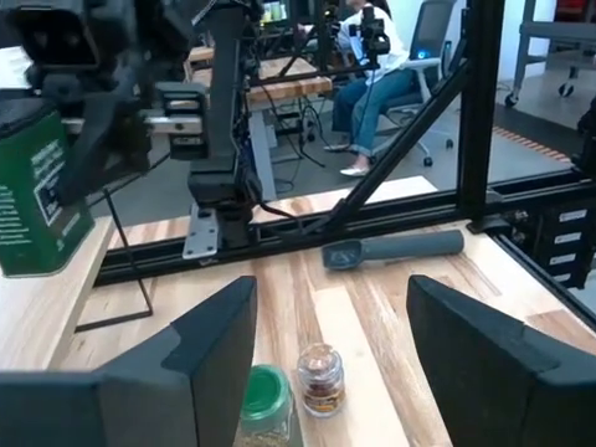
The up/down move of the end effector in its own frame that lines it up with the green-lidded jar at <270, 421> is 152 mm down.
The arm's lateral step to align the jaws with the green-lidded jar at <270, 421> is 31 mm to the left.
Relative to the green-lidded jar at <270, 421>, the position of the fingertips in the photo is higher.
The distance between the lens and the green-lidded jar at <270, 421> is 260 mm.
